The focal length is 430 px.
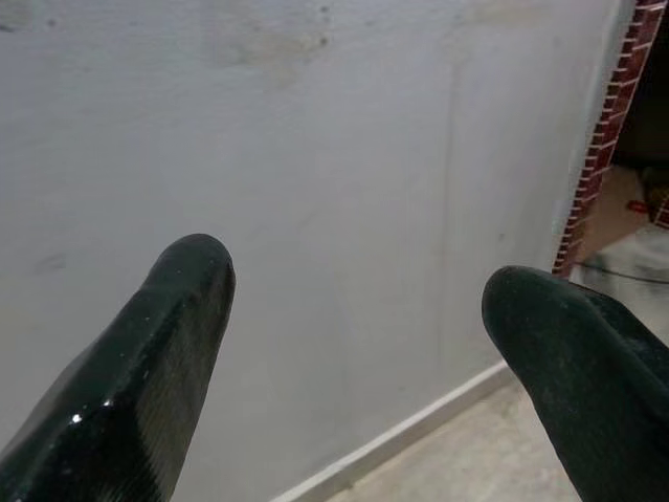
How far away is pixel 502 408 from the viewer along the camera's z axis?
101.4 centimetres

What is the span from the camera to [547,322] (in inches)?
3.26

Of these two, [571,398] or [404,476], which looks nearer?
[571,398]

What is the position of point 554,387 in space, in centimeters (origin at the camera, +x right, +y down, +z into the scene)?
(4.2, 2.6, 8.1)

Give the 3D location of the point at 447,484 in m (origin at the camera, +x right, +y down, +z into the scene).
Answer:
(0.235, 0.487, 0.891)

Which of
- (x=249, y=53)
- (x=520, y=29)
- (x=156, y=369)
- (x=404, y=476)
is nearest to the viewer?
(x=156, y=369)

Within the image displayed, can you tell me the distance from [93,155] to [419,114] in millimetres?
388

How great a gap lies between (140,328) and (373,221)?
21.94 inches

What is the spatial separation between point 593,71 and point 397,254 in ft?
1.447

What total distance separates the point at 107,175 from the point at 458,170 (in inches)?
18.70

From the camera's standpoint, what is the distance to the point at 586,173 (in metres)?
0.796

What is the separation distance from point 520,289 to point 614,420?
3.3cm

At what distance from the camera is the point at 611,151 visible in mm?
785

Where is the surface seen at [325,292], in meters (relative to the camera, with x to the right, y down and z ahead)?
(-0.014, 0.061, 0.628)

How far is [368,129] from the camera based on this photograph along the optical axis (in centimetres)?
53.9

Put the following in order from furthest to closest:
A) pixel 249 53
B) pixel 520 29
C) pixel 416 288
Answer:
pixel 416 288, pixel 520 29, pixel 249 53

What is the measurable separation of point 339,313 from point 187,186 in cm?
31.1

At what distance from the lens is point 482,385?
0.997 meters

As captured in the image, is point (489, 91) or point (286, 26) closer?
point (286, 26)

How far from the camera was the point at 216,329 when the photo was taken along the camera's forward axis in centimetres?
9.0

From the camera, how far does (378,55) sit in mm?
501

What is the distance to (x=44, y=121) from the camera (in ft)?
1.220
